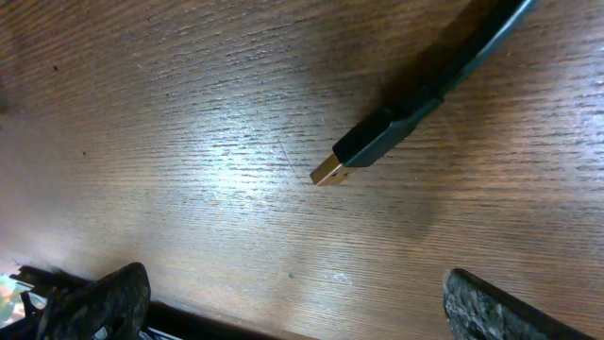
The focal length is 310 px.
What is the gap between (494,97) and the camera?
7.4 centimetres

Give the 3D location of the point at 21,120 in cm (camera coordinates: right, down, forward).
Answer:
(-16.9, -2.9, 18.4)

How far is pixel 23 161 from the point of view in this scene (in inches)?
8.70

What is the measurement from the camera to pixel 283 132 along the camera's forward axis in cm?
10.7

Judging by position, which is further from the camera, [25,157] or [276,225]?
[25,157]

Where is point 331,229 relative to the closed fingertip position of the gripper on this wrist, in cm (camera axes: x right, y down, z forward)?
(1.4, -1.0, 3.2)

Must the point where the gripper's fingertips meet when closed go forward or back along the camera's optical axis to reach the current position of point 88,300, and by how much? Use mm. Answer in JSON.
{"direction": "back", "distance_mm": 26}

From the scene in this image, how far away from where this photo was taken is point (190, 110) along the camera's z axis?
0.391 feet

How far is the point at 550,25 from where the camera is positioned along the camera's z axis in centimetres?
6.2

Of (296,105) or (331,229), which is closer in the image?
(296,105)

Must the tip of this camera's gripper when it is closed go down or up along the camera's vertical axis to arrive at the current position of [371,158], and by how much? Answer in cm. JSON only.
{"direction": "up", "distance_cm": 3.8}

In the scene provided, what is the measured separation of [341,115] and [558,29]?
0.172 ft

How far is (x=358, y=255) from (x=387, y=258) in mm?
13

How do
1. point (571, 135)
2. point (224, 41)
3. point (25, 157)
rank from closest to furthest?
point (571, 135)
point (224, 41)
point (25, 157)

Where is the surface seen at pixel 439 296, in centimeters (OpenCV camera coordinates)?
(5.7, 5.2, 12.5)

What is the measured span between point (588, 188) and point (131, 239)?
25.1 cm

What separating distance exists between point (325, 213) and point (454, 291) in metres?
0.052

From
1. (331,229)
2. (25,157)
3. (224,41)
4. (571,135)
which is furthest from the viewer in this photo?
(25,157)

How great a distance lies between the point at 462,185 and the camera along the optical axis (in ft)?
0.299

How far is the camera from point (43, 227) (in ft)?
0.989

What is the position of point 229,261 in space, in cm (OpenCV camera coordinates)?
(-4.1, 5.5, 18.1)

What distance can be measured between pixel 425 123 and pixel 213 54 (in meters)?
0.069

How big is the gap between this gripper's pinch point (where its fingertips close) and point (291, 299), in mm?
94

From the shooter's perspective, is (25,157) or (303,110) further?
(25,157)

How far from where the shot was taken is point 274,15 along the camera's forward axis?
0.084 meters

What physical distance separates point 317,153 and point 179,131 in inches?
2.46

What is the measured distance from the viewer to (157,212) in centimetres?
18.2
